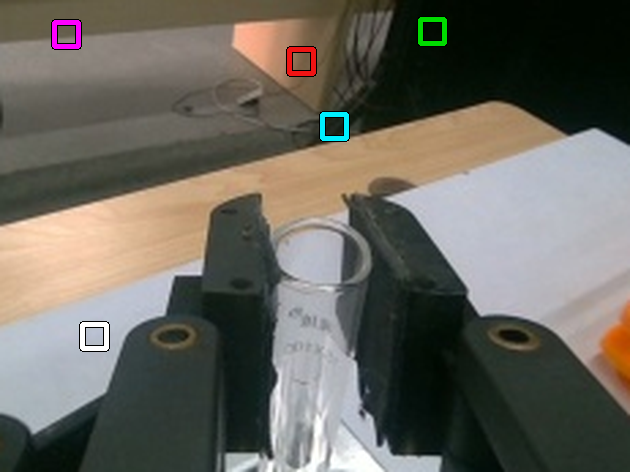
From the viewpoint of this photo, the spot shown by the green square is 1.5 m away.
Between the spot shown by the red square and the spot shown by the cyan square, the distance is 0.4 m.
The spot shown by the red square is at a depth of 2.0 m.
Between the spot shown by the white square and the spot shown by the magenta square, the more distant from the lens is the spot shown by the magenta square.
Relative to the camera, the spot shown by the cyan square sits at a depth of 1.7 m.
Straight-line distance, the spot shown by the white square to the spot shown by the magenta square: 1.3 m.
